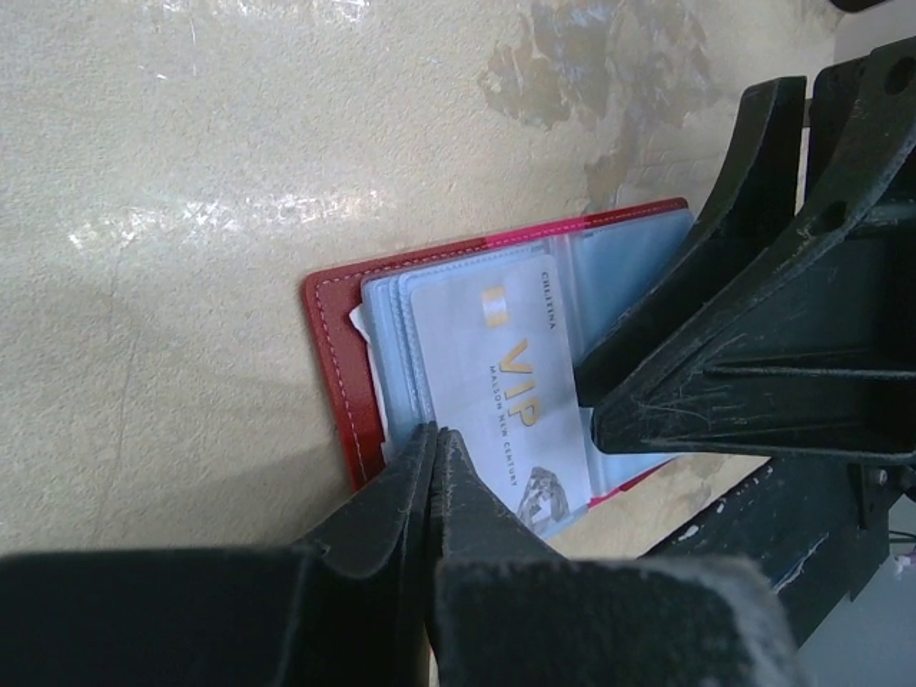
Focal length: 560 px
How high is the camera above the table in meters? 0.138 metres
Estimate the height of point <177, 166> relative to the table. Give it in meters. 0.000 metres
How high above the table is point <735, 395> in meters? 0.058 metres
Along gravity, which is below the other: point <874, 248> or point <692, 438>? point <692, 438>
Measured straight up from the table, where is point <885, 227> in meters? 0.088 metres
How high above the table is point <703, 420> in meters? 0.053 metres
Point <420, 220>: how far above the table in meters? 0.000 metres
